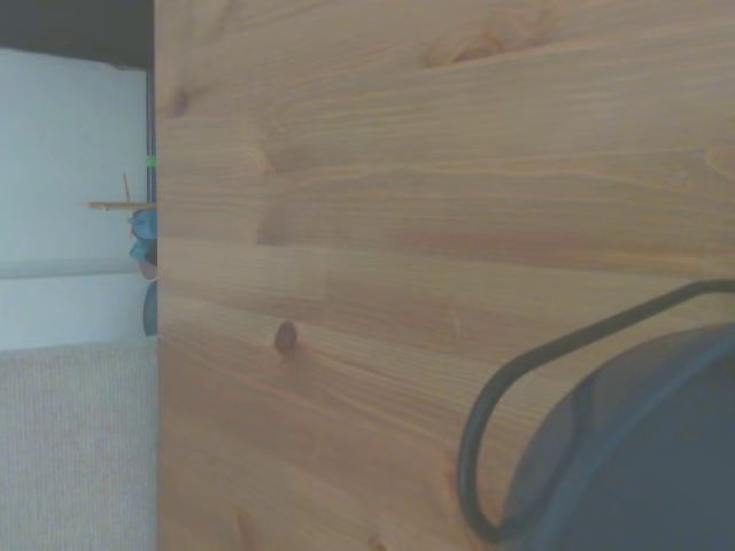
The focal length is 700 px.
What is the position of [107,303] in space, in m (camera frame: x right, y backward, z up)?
(-0.749, -2.062, -0.071)

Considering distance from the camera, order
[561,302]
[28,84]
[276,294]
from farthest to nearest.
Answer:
[28,84] > [276,294] > [561,302]

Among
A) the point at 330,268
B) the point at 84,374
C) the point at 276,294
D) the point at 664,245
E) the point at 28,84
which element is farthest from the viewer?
the point at 28,84

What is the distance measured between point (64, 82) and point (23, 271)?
53.8 centimetres

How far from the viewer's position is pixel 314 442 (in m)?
0.426

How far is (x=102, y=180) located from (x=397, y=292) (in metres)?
1.882

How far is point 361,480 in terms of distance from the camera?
39.4cm

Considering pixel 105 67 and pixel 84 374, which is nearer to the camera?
pixel 84 374

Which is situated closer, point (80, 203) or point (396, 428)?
point (396, 428)

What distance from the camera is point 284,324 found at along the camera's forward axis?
17.50 inches

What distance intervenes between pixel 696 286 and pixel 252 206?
303 millimetres

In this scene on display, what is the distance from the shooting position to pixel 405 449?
366 mm

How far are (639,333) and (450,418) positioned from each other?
0.107m

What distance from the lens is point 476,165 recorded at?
323 mm

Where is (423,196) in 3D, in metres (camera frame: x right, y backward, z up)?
(0.028, -0.348, 0.041)

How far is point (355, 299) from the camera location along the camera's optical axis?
0.391m

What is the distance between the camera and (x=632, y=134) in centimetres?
26.6

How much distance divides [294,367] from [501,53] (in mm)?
225

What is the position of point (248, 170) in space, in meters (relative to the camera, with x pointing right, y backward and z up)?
(-0.077, -0.467, 0.072)

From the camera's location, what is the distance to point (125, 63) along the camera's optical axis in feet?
6.567

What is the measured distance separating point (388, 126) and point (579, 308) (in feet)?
0.465

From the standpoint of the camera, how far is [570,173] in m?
0.286

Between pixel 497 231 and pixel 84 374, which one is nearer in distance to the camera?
pixel 497 231
